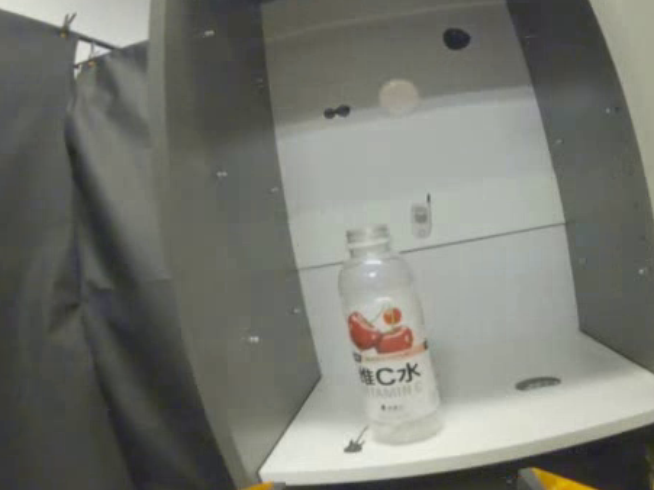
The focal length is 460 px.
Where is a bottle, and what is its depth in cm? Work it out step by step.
Pixel: (380, 302)
Edge pixels: (351, 342), (425, 326)
Apparent size = √((425 − 351)² + (342 − 326)²) = 76 px
Physical size ≈ 6.2 cm
Depth = focal length × physical size / apparent size = 460 × 6.2 / 76 = 37.5 cm
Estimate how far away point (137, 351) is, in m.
0.956
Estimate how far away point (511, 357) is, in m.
0.568
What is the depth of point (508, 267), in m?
0.612
